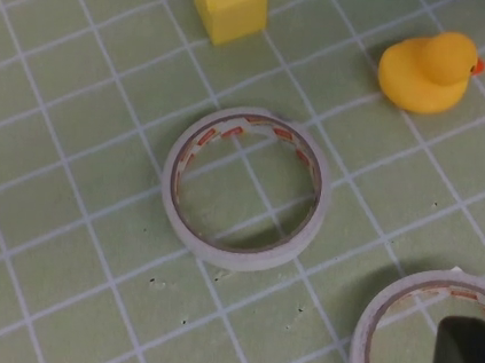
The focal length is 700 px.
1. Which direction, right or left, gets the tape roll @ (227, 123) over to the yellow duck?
Right
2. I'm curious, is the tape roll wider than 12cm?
No
